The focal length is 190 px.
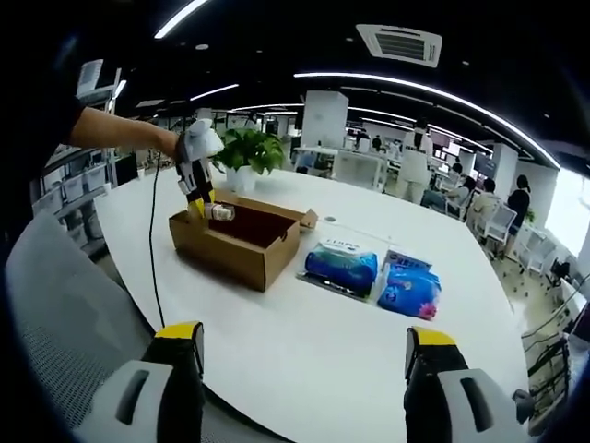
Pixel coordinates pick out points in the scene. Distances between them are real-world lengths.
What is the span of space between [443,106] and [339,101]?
3.076 m

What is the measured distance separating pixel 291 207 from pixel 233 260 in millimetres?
433

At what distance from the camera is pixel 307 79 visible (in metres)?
3.938

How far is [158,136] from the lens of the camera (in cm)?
25.3

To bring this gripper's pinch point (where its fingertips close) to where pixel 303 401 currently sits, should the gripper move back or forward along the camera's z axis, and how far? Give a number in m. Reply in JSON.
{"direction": "forward", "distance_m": 0.060}

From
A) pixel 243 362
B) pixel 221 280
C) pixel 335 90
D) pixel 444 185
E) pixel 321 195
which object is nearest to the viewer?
pixel 243 362

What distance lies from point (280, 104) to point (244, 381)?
632.0 centimetres

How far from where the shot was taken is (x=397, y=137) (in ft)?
16.754

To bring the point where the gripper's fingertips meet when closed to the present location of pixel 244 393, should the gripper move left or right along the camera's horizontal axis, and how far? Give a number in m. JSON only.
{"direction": "left", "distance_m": 0.090}

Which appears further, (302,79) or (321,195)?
(302,79)

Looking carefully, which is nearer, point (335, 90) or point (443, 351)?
point (443, 351)

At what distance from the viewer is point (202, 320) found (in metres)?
0.276

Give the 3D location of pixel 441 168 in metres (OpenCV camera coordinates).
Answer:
(2.401, -1.211, 2.671)

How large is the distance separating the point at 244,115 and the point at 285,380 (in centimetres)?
653.7

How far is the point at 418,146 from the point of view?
204.6cm

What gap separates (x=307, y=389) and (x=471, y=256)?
0.745 m

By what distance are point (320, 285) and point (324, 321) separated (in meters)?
0.088

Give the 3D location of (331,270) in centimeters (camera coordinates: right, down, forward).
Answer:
(5.3, 6.8, 38.3)

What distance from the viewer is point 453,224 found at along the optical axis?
82.0 cm

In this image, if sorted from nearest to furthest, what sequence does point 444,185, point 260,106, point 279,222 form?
point 279,222
point 444,185
point 260,106

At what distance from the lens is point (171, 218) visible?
0.396m

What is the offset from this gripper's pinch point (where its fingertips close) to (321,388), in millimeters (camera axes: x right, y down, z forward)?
(11, 149, 78)

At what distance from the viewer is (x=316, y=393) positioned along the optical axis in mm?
198

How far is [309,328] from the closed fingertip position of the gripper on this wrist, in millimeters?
194

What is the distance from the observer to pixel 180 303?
295 millimetres

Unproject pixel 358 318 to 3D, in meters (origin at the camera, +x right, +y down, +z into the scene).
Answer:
(0.096, 0.147, 0.320)

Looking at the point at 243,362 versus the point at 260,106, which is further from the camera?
the point at 260,106
